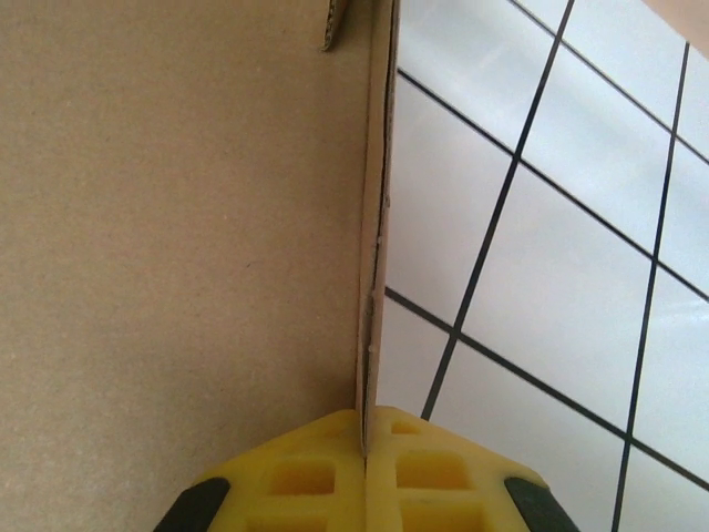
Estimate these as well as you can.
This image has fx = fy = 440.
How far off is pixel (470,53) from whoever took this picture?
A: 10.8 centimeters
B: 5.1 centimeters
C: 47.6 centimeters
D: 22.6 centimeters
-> D
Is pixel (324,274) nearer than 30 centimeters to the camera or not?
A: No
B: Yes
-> B
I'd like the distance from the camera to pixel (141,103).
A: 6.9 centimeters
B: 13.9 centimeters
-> B
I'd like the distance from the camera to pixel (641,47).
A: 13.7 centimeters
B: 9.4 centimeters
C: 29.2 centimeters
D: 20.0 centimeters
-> C
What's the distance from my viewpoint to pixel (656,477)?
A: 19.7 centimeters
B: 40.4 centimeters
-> A
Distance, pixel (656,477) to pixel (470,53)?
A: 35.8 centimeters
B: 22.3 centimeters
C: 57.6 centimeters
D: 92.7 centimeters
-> B
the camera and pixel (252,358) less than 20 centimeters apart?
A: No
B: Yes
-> B
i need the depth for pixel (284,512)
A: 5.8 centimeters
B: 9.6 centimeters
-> A
